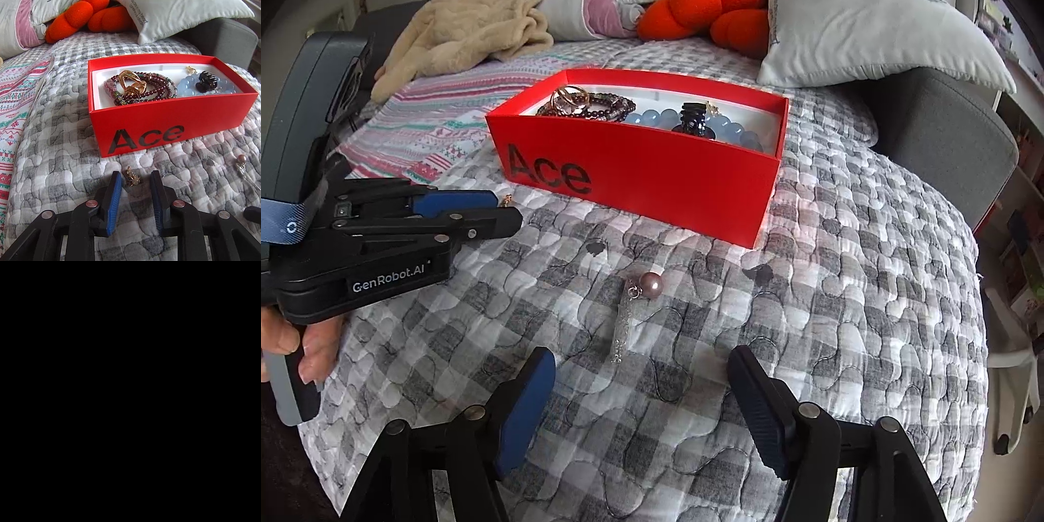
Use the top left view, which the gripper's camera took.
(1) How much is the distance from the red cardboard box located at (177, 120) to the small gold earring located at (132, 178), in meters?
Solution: Approximately 0.062 meters.
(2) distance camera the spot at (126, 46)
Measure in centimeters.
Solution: Approximately 37.3 centimeters.
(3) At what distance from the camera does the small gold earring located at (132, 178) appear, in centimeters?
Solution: Approximately 12.2 centimeters.
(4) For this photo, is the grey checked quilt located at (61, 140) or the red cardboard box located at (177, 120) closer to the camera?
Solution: The red cardboard box.
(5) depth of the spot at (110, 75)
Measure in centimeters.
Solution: Approximately 15.8 centimeters.
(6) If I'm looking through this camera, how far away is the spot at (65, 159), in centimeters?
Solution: Approximately 13.4 centimeters.
